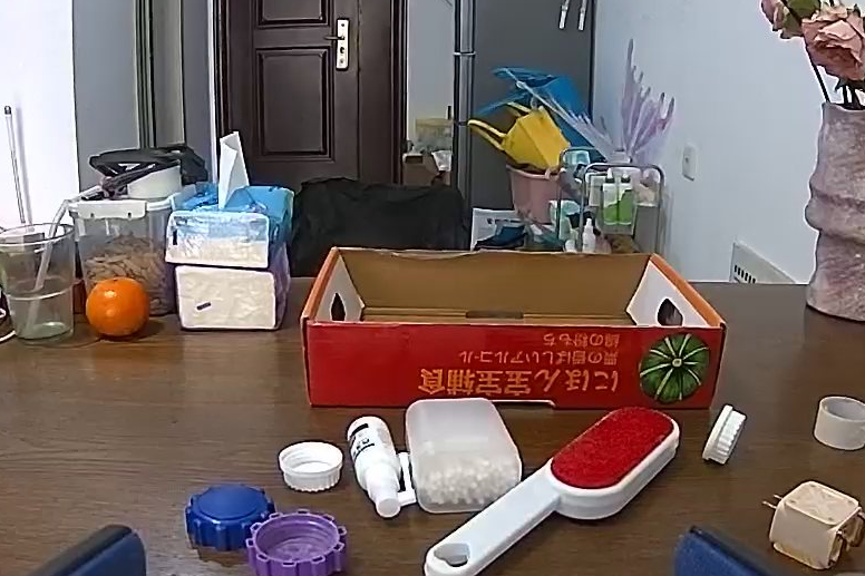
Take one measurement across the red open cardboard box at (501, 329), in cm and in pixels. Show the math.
True size ≈ 32.7 cm
Endpoints: (302, 327), (724, 332)
Apparent size = √((724 - 302)² + (332 - 327)²) = 422 px
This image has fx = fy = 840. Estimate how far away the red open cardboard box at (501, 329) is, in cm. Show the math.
Distance from the camera = focal length × true size / apparent size = 840 × 32.7 / 422 = 65.1 cm
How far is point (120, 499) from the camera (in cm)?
51.0
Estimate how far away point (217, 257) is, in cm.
78.3
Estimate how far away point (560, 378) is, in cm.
63.6
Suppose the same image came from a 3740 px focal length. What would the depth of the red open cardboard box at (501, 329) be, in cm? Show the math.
Distance from the camera = focal length × true size / apparent size = 3740 × 32.7 / 422 = 289.8 cm
